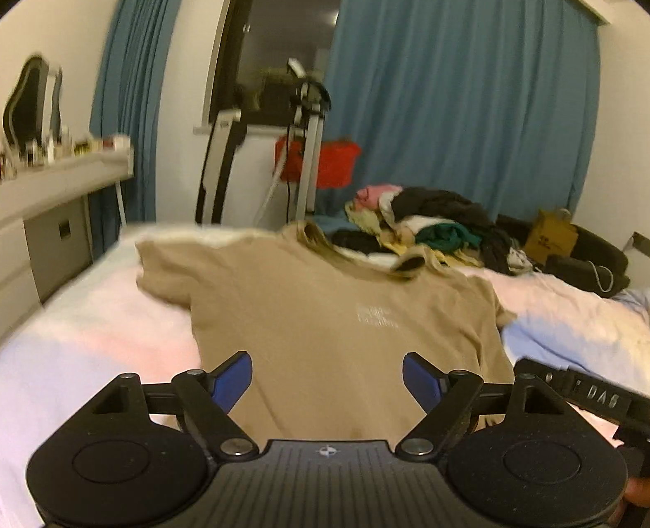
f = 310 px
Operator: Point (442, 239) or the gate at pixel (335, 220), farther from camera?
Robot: This image doesn't seem to have a gate in it.
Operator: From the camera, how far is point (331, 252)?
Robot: 54.2 centimeters
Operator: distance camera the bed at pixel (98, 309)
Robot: 32.0 centimeters
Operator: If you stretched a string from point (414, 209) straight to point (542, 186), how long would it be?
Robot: 108.0 centimeters
